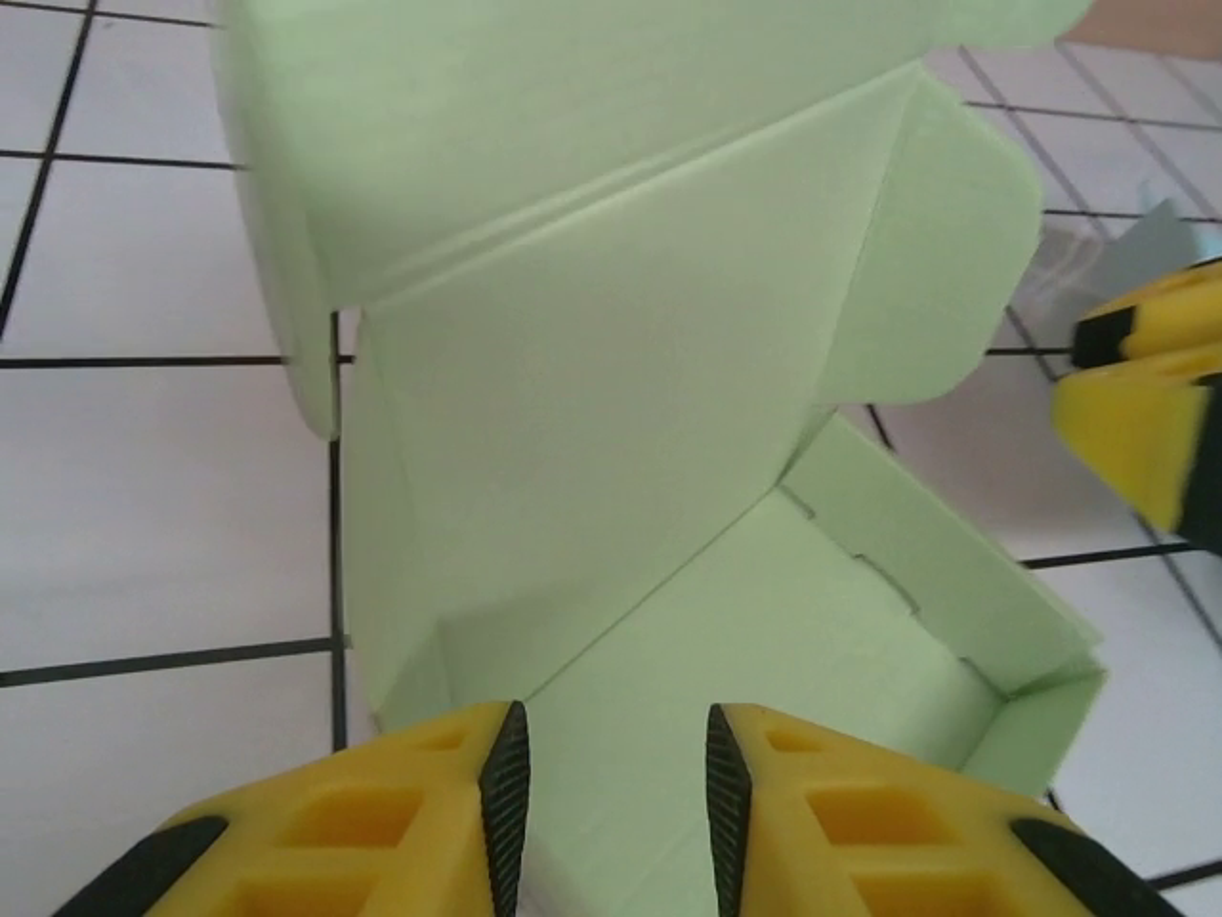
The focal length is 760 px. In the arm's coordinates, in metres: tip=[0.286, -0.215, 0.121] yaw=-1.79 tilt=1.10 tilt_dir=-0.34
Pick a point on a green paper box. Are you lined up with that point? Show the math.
Green paper box: at (631, 383)
Going straight down, the gripper lands at: (503, 865)
Error right in the image ≈ 0.004 m
Error up in the image ≈ 0.065 m
Image right, in the arm's axes = (cos(yaw), sin(yaw)) = (cos(-1.79), sin(-1.79)) = (-0.217, -0.976)
Image up, in the arm's axes = (-sin(yaw), cos(yaw)) = (0.976, -0.217)
Move = error right × image right + error up × image up = 0.004 × (-0.217, -0.976) + 0.065 × (0.976, -0.217) = (0.063, -0.018) m
Target = tip + move = (0.286, -0.215) + (0.063, -0.018) = (0.349, -0.233) m
Length of the move = √(0.063² + (-0.018)²) = 0.066 m
Lined up (within 0.02 m)? 0.066 ≥ 0.02, so no
